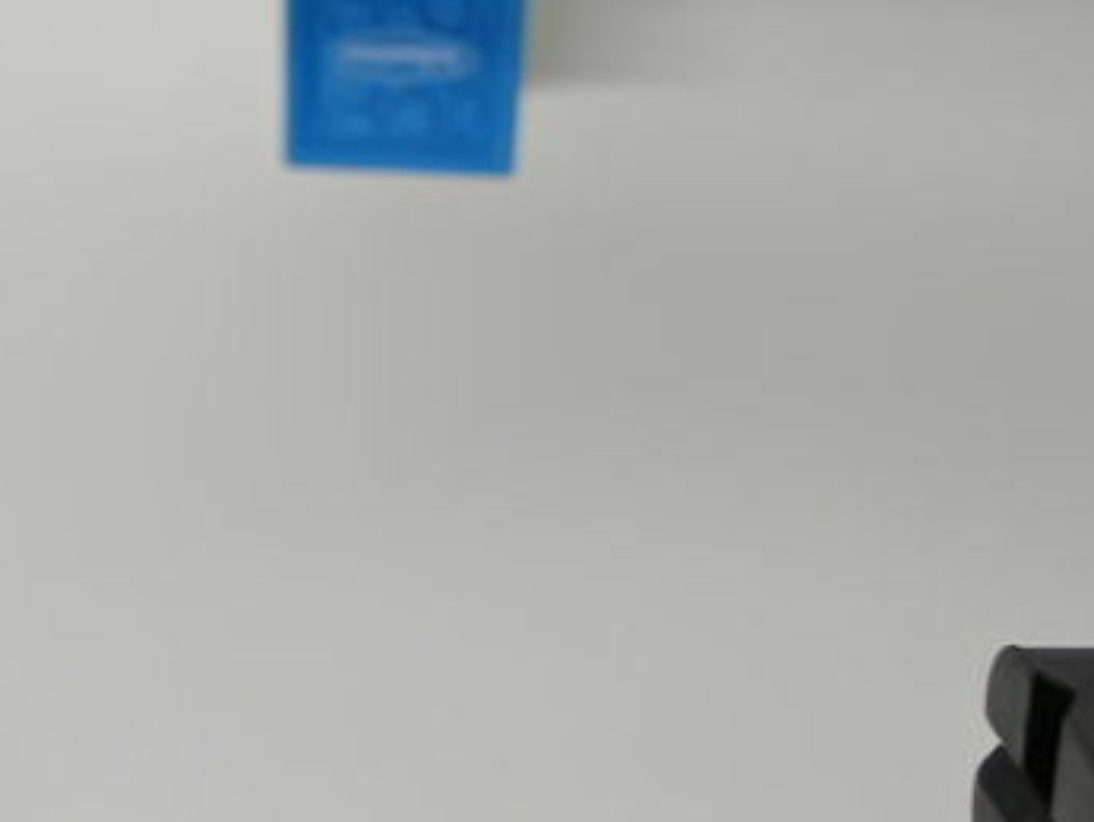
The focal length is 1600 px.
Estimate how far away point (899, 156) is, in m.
0.47
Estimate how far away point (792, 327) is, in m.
0.48
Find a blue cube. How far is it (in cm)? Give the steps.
Location: (403, 1)
Edge pixels: (287, 34), (524, 46)
Apparent span = sqrt((524 - 287)**2 + (46 - 34)**2) = 237 px
Actual span ~ 5.3 cm
Depth = focal length * actual span / apparent span = 1600 * 5.3 / 237 = 35.8 cm
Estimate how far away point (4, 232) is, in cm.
48.0
